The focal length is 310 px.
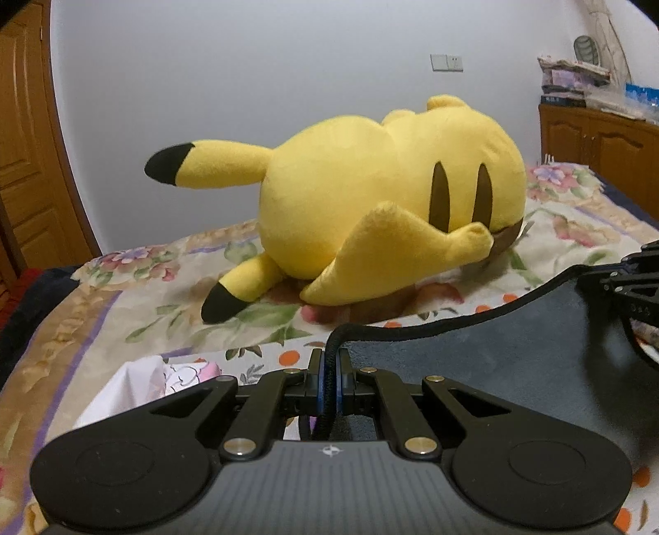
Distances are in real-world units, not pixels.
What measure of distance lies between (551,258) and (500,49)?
146.7 cm

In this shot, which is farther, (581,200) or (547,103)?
(547,103)

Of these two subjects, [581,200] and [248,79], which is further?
[248,79]

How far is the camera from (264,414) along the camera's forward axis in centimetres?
7.3

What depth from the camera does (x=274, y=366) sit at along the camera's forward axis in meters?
0.28

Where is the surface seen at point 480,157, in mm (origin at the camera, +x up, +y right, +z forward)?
(160, 184, 326)

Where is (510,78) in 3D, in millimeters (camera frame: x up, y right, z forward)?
(1094, 942, 1135)

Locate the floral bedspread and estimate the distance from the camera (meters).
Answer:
(124, 309), 0.432 meters

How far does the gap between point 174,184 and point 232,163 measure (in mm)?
81

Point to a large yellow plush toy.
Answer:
(391,214)

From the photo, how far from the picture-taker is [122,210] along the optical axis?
128.3 cm

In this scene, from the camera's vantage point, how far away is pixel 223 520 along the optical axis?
3.7 cm

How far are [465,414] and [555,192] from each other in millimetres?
781

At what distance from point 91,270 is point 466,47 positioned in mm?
1746

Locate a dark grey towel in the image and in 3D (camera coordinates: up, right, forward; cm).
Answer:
[494, 371], at (-6.1, 11.7, 19.2)

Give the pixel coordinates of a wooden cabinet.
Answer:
(597, 148)

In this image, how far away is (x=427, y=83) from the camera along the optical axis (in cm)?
116.5

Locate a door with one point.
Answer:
(25,165)

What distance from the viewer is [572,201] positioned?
547mm

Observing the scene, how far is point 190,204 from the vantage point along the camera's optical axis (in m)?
1.34

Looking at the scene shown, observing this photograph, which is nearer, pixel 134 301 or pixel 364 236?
pixel 364 236

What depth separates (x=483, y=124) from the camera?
0.33m
